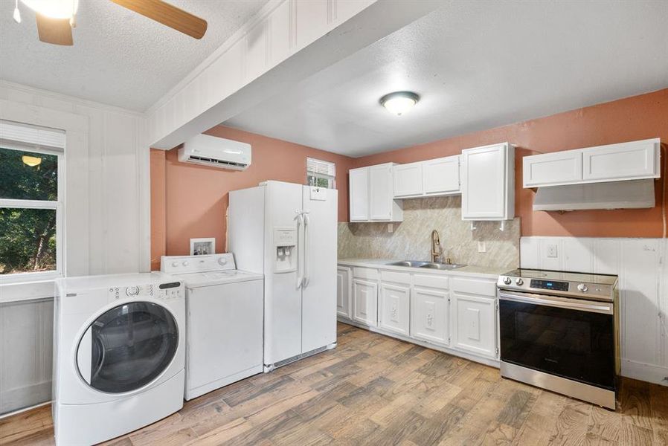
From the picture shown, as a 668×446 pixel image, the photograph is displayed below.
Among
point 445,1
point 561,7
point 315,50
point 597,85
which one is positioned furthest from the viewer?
point 597,85

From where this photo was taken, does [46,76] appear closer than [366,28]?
No

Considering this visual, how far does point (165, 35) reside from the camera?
175cm

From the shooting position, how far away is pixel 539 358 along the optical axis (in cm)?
261

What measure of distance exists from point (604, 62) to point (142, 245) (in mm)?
3873

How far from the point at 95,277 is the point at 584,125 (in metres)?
4.48

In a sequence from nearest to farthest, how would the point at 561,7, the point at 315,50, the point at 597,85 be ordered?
1. the point at 315,50
2. the point at 561,7
3. the point at 597,85

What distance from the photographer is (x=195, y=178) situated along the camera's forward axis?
10.6 ft

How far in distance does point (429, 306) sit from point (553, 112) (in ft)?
7.53

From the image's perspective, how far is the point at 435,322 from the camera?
11.0 ft

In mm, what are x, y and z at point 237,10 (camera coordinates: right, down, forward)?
(-476, -1053, 1560)

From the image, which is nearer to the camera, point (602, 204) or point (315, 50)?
point (315, 50)

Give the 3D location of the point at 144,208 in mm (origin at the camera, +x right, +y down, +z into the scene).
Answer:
(-1730, -133, 2885)

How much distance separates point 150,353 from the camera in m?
2.21

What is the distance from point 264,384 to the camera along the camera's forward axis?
2695mm

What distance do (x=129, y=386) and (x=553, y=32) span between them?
342 centimetres

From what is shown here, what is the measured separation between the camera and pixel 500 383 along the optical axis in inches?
107

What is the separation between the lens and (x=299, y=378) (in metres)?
2.79

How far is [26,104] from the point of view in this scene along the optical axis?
2.37 meters

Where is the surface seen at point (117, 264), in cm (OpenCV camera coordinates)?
(-189, 37, 276)

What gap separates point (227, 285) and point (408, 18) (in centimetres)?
231

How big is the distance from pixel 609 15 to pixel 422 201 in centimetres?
264
